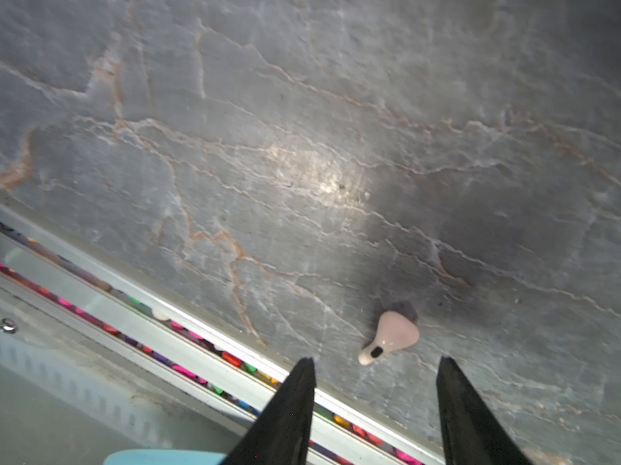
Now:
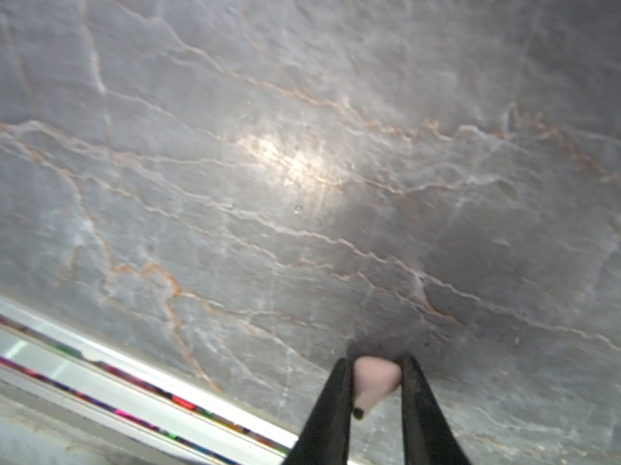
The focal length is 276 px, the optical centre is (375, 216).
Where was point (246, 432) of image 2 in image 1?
hidden
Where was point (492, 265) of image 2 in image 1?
[494, 233]
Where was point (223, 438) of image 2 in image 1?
[261, 393]
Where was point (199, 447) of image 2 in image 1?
[240, 402]
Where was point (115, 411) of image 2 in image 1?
[173, 367]
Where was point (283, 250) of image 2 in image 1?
[327, 220]
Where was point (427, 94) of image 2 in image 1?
[443, 98]
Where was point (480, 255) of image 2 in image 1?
[484, 225]
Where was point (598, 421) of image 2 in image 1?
[590, 379]
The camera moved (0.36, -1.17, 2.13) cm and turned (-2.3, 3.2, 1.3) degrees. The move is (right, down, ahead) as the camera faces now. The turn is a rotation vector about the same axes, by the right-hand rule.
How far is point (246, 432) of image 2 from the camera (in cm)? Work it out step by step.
Same point in image 1: hidden, so can't triangulate
Depth ~ 12.9 cm
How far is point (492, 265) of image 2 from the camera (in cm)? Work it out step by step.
Same point in image 1: (494, 233)
Lens distortion: small
Without the rotation = (494, 233) rotated by (2.3, -3.2, -1.3) degrees = (476, 219)
Shift in y = 219 - 265 = -46 px
Pixels from centre = 219 - 216 = 3 px
Depth = (focal length * move down - pixels from centre * move ahead) / shift = (276 * (-1.17) - 3 * 2.13) / (-46) = (-322.92 - 6.39) / (-46) = -329.31 / (-46) = 7.2 cm
